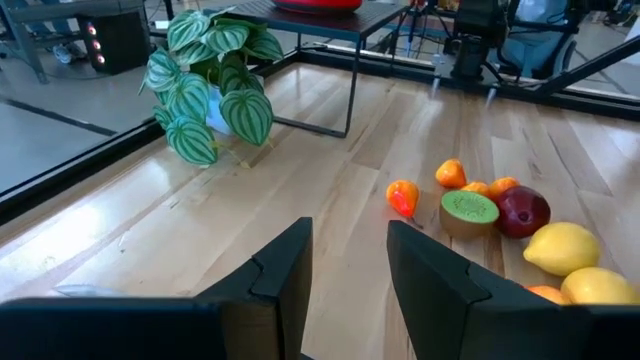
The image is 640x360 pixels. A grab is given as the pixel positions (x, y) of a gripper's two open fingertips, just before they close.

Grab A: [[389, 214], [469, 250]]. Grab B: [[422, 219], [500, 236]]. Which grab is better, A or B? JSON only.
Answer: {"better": "B", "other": "slips"}

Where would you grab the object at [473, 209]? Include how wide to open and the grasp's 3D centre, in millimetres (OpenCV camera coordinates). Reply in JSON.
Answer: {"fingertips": [[425, 211], [499, 242]], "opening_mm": 70, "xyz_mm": [131, 40, 304]}

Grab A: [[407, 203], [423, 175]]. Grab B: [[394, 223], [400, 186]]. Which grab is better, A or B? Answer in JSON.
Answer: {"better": "B", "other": "finger_hits_object"}

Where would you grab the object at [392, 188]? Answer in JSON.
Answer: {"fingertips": [[367, 205], [430, 195]]}

